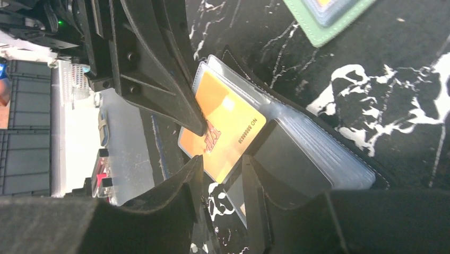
By my estimate, the orange credit card at (235, 121) is 158 millimetres from the camera.
The left-right offset of the grey-green bifold holder at (321, 34) with respect to the end effector is 66 millimetres to the right.
Looking down the gripper's axis, the fingertips are behind the grey-green bifold holder at (321, 34) by 63 millimetres.
The lateral move that lines the hand up with the orange credit card at (235, 121) is 9 millimetres to the right.
